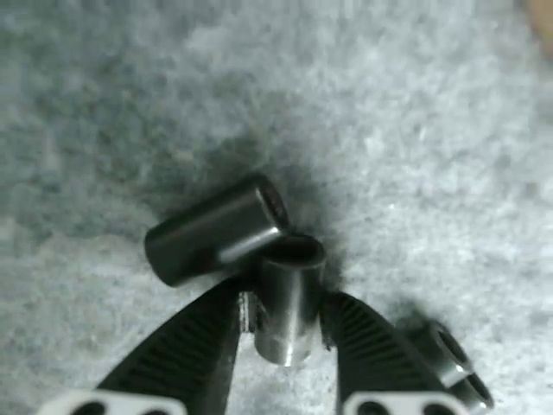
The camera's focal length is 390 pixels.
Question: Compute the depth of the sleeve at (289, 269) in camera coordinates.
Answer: 10 centimetres.

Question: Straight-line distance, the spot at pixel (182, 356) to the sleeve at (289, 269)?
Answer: 3 centimetres.

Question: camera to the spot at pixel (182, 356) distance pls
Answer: 9 centimetres.

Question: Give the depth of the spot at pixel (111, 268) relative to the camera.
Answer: 12 centimetres.

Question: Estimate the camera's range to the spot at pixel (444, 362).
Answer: 11 centimetres.

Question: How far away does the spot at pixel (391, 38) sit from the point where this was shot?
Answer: 9 centimetres.

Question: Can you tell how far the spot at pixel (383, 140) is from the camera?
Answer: 10 centimetres.

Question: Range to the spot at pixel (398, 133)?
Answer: 10 centimetres.

